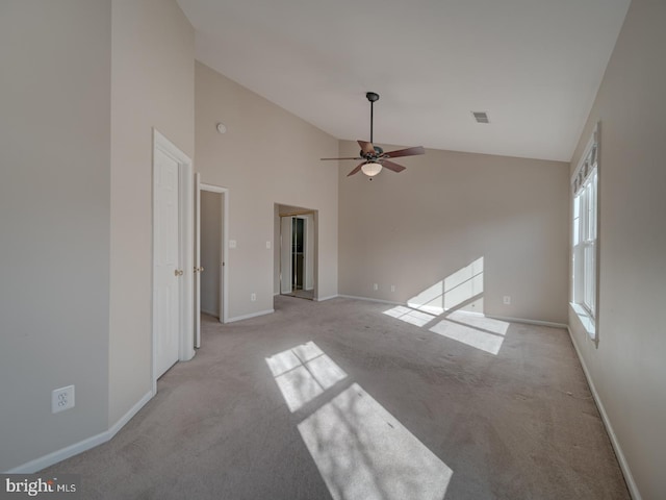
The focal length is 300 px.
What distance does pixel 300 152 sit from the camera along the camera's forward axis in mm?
5758

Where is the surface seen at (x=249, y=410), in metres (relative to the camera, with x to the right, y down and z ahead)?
(-0.61, 1.18, 2.18)

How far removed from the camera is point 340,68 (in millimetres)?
3309

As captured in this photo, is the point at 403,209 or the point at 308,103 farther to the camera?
the point at 403,209

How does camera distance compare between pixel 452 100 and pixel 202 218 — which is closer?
pixel 452 100

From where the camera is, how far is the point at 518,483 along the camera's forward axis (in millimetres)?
1539

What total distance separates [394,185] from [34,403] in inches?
225

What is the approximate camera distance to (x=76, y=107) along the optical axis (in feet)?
5.52

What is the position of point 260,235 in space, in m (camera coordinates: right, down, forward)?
(-1.22, -0.24, 5.04)

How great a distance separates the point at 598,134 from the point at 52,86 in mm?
3771

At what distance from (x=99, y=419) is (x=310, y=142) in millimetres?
5359

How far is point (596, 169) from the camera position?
2.57 m

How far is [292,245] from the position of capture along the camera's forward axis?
7.55 meters

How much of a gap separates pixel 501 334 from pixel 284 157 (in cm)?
449

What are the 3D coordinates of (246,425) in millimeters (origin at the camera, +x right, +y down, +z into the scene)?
(-583, 1177, 2002)

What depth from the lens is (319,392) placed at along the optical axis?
248cm

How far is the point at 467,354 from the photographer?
11.2 ft

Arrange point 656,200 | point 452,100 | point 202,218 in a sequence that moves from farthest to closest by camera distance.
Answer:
point 202,218, point 452,100, point 656,200

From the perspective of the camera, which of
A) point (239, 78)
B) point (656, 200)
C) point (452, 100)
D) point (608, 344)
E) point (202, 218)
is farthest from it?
point (202, 218)

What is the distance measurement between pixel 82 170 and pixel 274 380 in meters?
2.10

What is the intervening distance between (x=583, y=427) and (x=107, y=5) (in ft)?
13.4

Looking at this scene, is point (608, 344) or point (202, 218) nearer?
point (608, 344)

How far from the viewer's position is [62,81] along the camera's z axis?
1.64 m
